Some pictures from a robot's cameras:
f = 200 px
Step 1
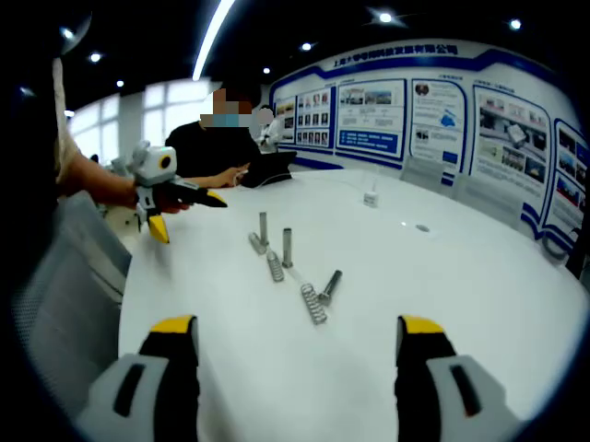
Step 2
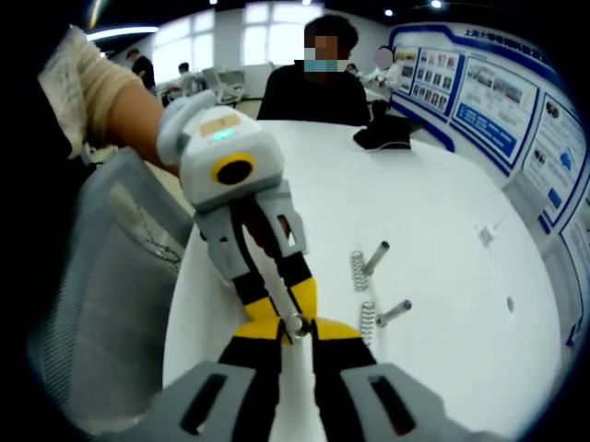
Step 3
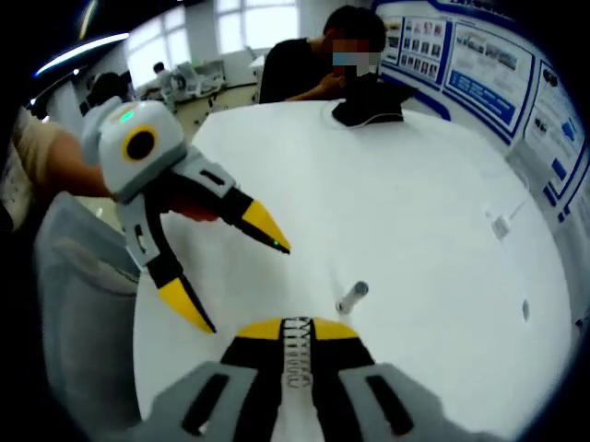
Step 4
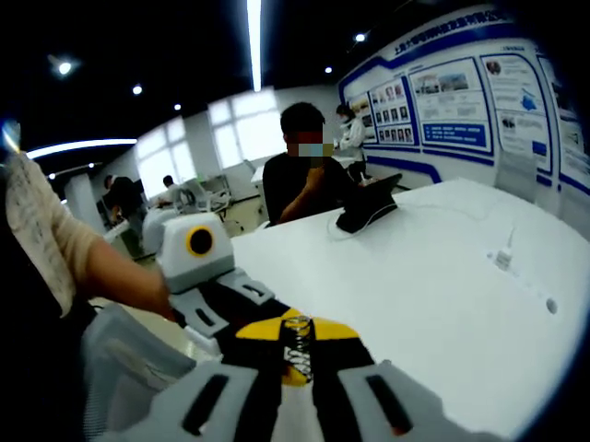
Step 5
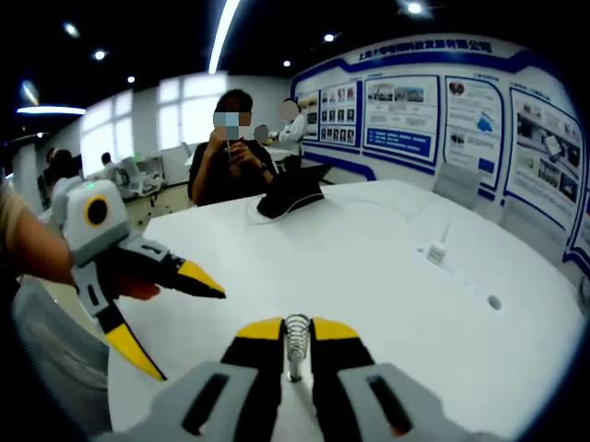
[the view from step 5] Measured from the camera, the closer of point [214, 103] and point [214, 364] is point [214, 364].
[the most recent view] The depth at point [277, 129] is 4270 mm.
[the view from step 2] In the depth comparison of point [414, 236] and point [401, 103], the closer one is point [414, 236].
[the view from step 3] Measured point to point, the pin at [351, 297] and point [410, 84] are 3452 mm apart.
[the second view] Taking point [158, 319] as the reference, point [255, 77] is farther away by 3105 mm.
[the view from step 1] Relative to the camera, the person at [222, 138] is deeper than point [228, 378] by 590 mm.
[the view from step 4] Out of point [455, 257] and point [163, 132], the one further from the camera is point [163, 132].
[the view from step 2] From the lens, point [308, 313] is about 139 mm away.
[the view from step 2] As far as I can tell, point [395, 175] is 413 mm from the camera.
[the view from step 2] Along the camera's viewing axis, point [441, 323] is 186 mm out.
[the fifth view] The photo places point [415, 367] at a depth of 148 mm.
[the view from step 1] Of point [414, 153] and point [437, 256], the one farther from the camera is point [414, 153].
